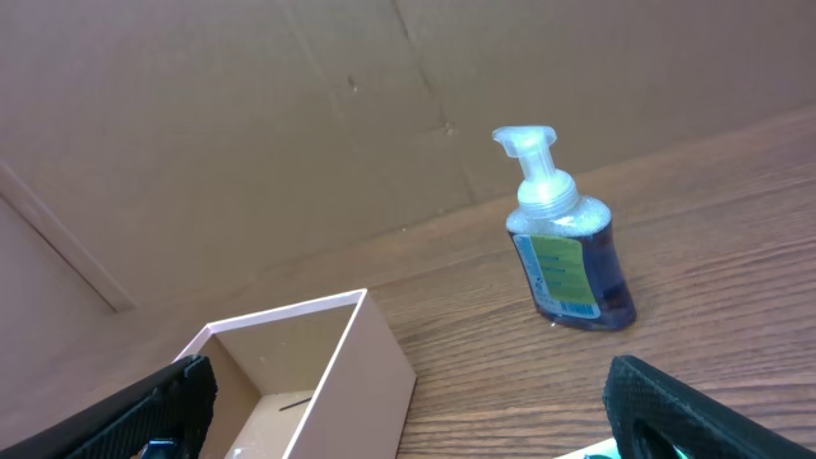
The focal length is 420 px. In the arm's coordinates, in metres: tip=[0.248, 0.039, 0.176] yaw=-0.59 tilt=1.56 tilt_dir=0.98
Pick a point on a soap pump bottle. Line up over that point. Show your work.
Soap pump bottle: at (559, 223)
Where the gripper would land: below the image
Error right in the image ~ 0.081 m
Error up in the image ~ 0.201 m
Image right, in the arm's axes = (cos(yaw), sin(yaw)) = (cos(-0.59), sin(-0.59)) = (0.831, -0.556)
Image up, in the arm's axes = (-sin(yaw), cos(yaw)) = (0.556, 0.831)
Move = error right * image right + error up * image up = 0.081 * (0.831, -0.556) + 0.201 * (0.556, 0.831) = (0.179, 0.122) m
New position = tip + move = (0.248, 0.039) + (0.179, 0.122) = (0.427, 0.161) m
Distance to move = sqrt(0.179**2 + 0.122**2) = 0.217 m
Lined up already (within 0.02 m)? 0.217 >= 0.02, so no
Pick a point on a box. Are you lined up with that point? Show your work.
Box: at (307, 349)
Where the gripper would land: below the image
Error right in the image ~ -0.159 m
Error up in the image ~ 0.225 m
Image right, in the arm's axes = (cos(yaw), sin(yaw)) = (cos(-0.59), sin(-0.59)) = (0.831, -0.556)
Image up, in the arm's axes = (-sin(yaw), cos(yaw)) = (0.556, 0.831)
Move = error right * image right + error up * image up = -0.159 * (0.831, -0.556) + 0.225 * (0.556, 0.831) = (-0.007, 0.275) m
New position = tip + move = (0.248, 0.039) + (-0.007, 0.275) = (0.241, 0.314) m
Distance to move = sqrt((-0.007)**2 + 0.275**2) = 0.275 m
Lined up (within 0.02 m)? 0.275 >= 0.02, so no
